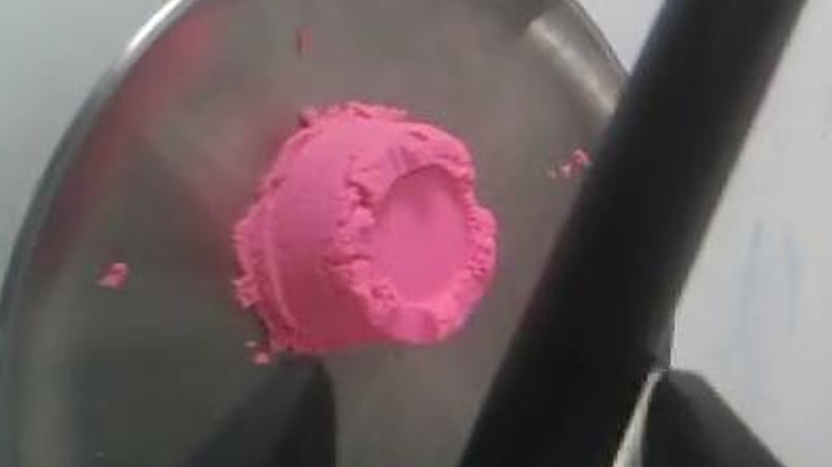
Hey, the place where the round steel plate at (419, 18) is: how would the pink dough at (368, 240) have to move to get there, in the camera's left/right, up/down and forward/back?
0.009 meters to the right, 0.075 meters up, 0.061 meters forward
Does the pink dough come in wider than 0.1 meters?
No
